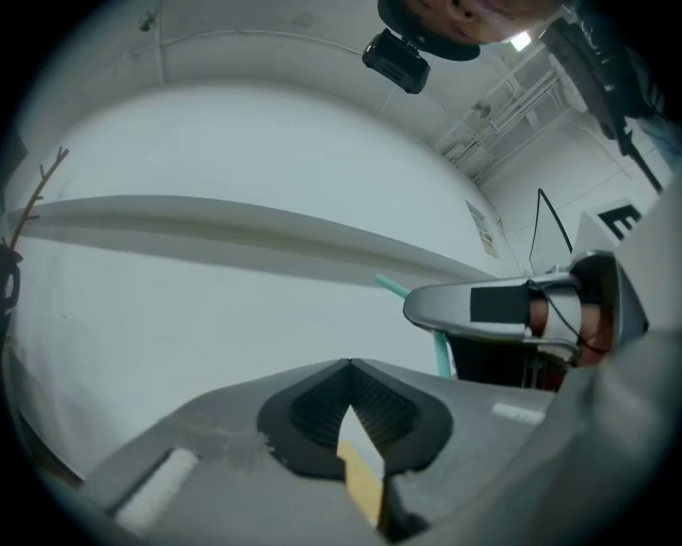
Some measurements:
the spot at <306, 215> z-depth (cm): 49
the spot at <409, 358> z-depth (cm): 62
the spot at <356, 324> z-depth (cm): 59
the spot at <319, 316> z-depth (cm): 55
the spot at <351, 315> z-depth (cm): 60
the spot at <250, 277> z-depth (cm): 51
